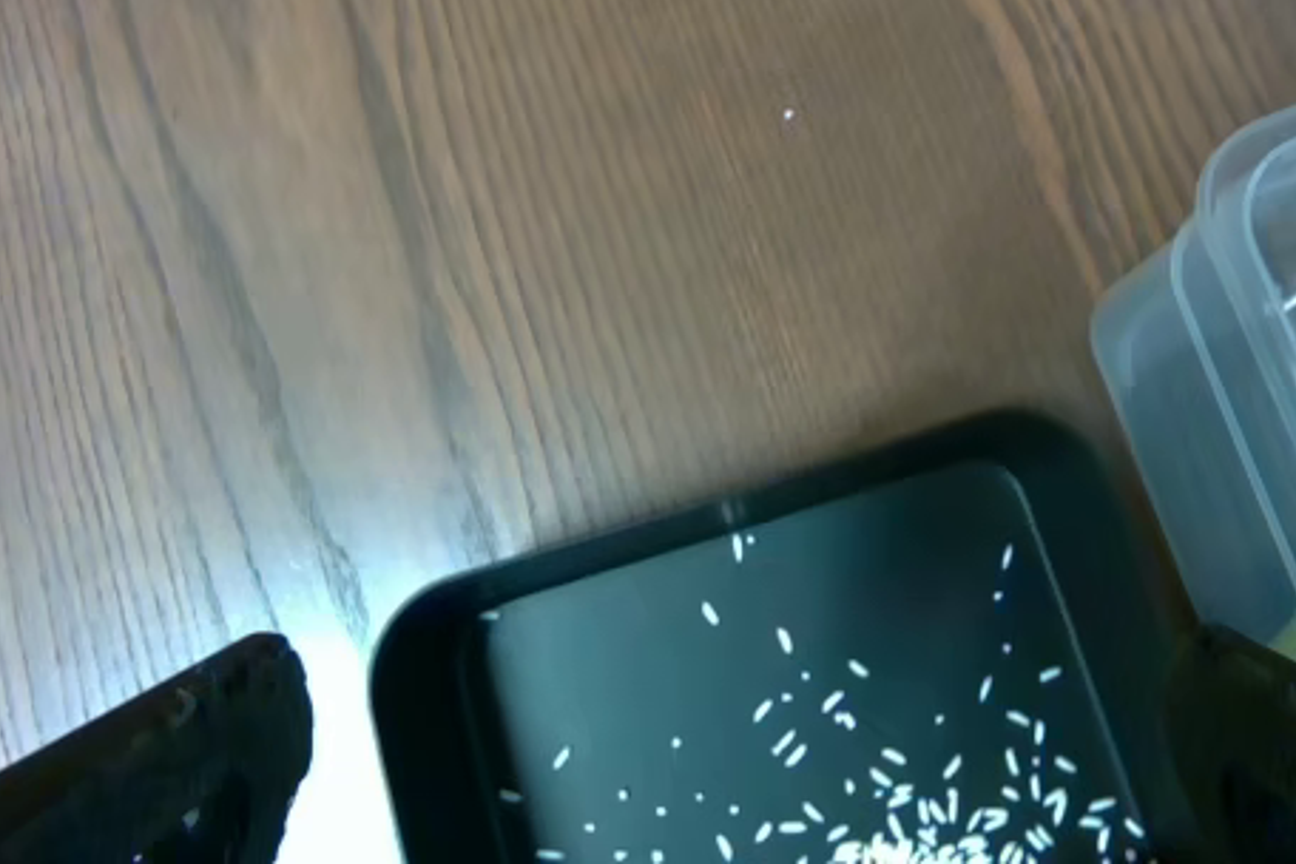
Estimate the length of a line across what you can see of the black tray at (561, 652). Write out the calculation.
True size: about 20.5 cm
Opposite edges: (381, 640), (1174, 635)
Size in pixels = sqrt((1174 - 381)^2 + (640 - 635)^2) = 793 px
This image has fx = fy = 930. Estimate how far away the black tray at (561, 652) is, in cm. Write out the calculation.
Distance from the camera = focal length * true size / size in pixels = 930 * 20.5 / 793 = 24.0 cm
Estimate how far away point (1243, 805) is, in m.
0.079
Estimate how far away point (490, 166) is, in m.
0.286
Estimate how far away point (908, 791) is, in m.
0.251
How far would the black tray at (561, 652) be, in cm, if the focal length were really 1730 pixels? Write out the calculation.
Distance from the camera = focal length * true size / size in pixels = 1730 * 20.5 / 793 = 44.7 cm
